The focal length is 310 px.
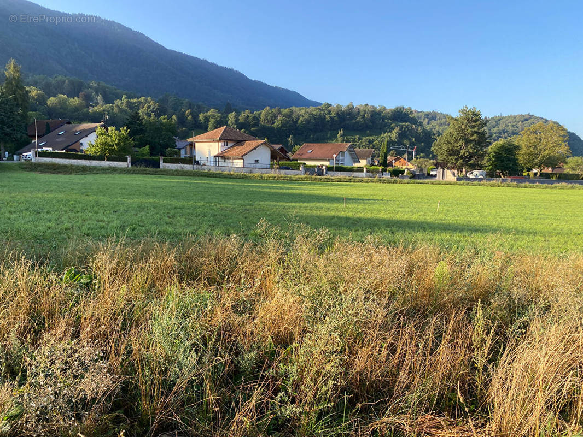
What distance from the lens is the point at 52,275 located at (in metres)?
3.41

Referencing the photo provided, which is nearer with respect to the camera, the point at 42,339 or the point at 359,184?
the point at 42,339

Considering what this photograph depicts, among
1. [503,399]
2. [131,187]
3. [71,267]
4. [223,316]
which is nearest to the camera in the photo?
[503,399]

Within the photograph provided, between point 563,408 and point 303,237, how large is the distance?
131 inches

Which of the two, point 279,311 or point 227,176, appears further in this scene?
point 227,176

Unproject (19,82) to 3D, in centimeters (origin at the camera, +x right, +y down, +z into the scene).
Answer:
(-5040, -2523, 5825)

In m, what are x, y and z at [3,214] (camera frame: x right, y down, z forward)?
(-7.30, -0.10, 7.95)

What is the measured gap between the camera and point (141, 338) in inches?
100.0

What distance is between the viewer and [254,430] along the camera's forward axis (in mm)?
1988

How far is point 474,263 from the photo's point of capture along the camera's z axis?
4488 millimetres

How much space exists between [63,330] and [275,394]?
69.2 inches

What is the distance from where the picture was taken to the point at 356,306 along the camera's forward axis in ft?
9.39

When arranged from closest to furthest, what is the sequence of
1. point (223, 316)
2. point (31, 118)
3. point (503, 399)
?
1. point (503, 399)
2. point (223, 316)
3. point (31, 118)

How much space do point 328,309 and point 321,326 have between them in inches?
19.7

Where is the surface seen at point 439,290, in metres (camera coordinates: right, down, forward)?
(1.79, 0.88, 3.80)

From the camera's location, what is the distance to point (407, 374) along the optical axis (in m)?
2.52

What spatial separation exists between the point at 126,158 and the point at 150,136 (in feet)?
50.6

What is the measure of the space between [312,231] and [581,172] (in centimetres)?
8238

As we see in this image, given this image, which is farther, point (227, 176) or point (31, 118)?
point (31, 118)

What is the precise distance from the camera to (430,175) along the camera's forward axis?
73062 millimetres

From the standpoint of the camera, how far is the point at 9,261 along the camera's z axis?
11.3ft

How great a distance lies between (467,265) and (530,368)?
8.65ft

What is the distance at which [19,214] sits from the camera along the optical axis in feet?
26.4
